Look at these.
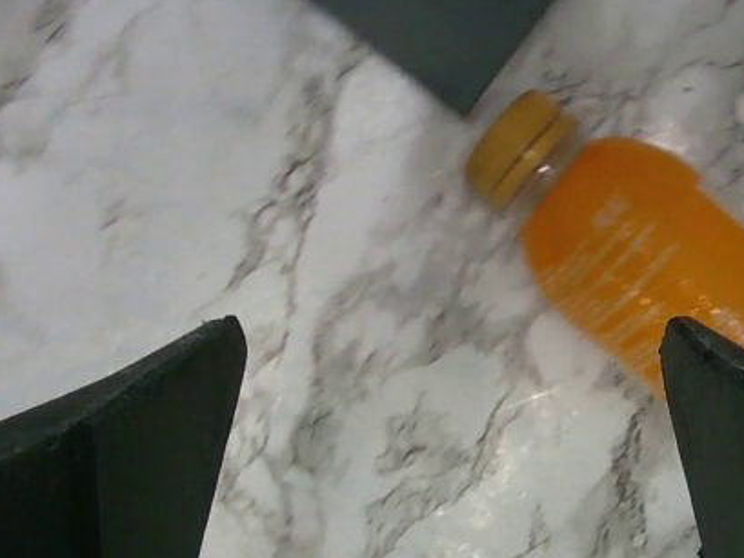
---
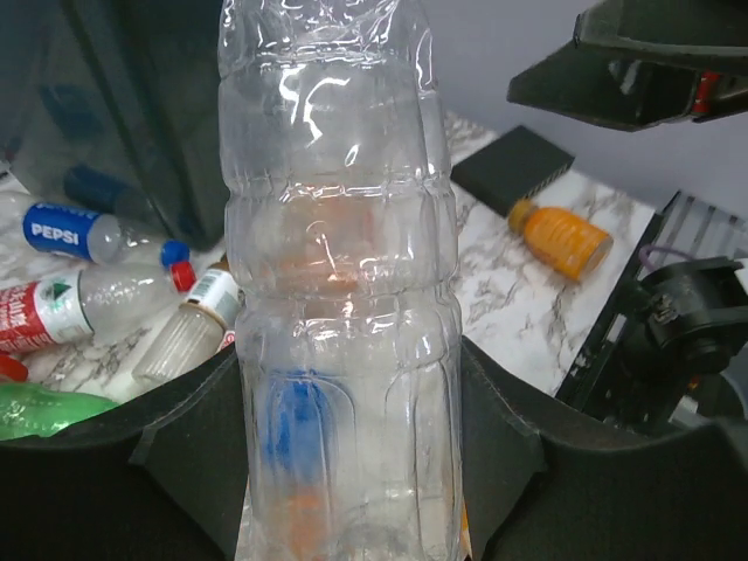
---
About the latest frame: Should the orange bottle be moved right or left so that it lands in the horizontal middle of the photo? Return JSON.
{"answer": "left"}
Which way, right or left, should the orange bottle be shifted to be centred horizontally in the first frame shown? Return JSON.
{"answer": "left"}
